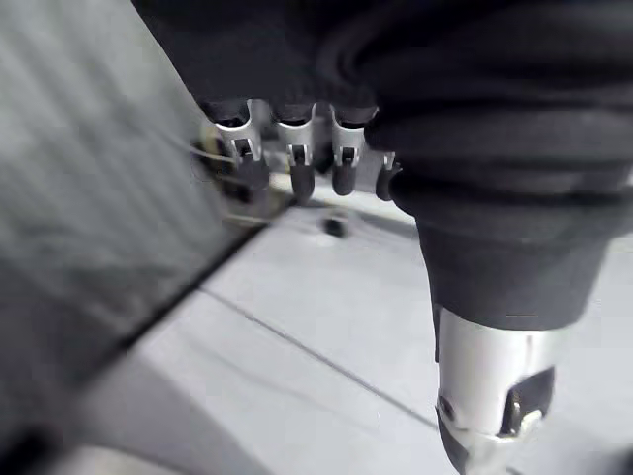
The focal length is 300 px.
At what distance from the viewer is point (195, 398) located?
61.4 cm

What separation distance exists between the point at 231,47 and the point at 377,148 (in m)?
0.039

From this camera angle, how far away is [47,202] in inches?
23.05

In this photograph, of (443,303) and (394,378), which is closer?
(443,303)

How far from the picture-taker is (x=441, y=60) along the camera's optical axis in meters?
0.050

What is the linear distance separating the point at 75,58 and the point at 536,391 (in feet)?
2.624

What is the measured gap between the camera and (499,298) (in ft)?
0.228

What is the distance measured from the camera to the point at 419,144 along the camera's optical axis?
0.197ft

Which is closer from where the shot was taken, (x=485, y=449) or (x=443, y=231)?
(x=443, y=231)

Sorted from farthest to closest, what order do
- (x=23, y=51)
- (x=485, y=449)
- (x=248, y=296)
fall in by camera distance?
(x=248, y=296), (x=23, y=51), (x=485, y=449)

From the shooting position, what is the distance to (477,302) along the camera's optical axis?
73mm

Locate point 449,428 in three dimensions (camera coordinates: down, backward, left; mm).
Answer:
(60, -103, -41)

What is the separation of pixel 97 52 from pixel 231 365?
0.669m

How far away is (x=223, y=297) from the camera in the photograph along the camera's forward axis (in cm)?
78.7

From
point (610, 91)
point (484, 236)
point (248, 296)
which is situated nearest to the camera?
point (610, 91)

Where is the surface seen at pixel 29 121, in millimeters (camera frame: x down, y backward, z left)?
(-222, -529, 519)

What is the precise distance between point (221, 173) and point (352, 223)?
40.3 centimetres

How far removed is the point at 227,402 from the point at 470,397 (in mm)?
618

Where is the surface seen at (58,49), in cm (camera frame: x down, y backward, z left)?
(-34.9, -53.2, 47.1)

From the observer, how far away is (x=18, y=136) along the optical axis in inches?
20.63

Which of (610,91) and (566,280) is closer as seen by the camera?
(610,91)

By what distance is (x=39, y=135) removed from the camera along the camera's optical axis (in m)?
0.545

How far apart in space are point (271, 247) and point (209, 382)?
38.2cm
